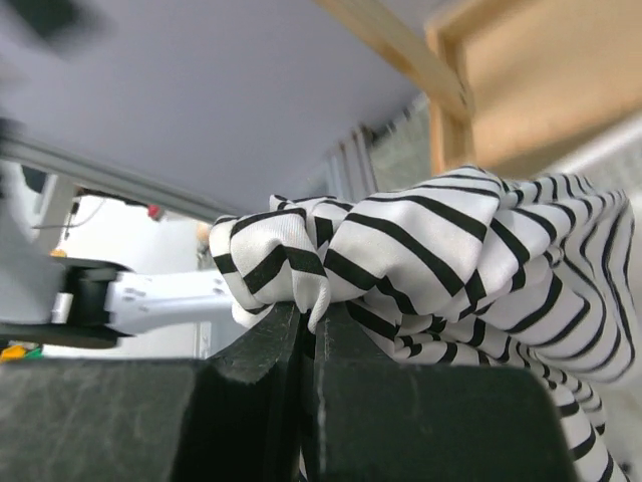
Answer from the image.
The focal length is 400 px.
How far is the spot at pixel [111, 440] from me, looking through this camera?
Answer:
around 1.2 inches
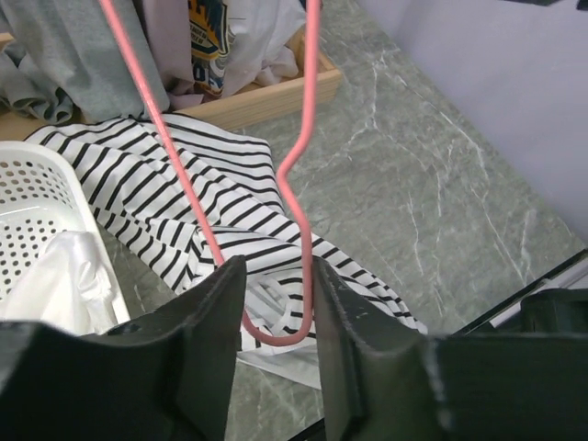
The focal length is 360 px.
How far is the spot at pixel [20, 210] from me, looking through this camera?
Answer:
around 16.2 inches
